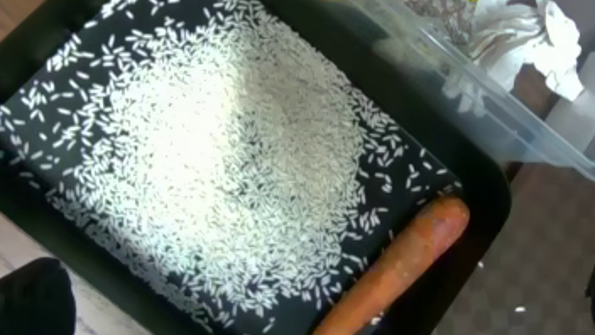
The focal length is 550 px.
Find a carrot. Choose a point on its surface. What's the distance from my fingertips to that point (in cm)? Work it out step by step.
Where the fingertips would meet: pixel (323, 285), depth ≈ 9.5 cm
Carrot: pixel (391, 278), depth ≈ 31.5 cm
Ahead = object depth - fingertip depth = 31.5 - 9.5 = 22.0 cm
Right of the fingertips ≈ 3.7 cm
Down from the fingertips ≈ 7.4 cm
Distance = √(ahead² + right² + down²) = √(22.0² + 3.7² + 7.4²) = 23.5 cm
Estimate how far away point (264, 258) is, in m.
0.320
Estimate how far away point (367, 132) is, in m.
0.347
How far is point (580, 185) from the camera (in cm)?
38.1
